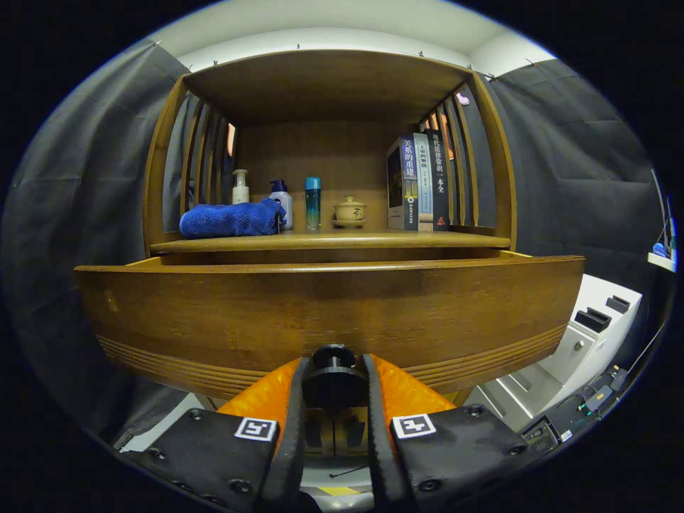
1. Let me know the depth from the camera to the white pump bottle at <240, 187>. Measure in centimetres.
It's roughly 54.7 centimetres from the lens.
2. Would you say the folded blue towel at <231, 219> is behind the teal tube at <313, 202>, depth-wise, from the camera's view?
no
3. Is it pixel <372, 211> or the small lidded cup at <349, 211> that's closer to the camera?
I'd say the small lidded cup at <349, 211>.
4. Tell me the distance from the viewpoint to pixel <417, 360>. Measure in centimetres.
16.1 centimetres, roughly.
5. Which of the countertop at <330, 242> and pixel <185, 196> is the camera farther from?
The farther one is pixel <185, 196>.
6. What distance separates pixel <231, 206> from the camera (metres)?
The camera is 0.346 metres from pixel <231, 206>.
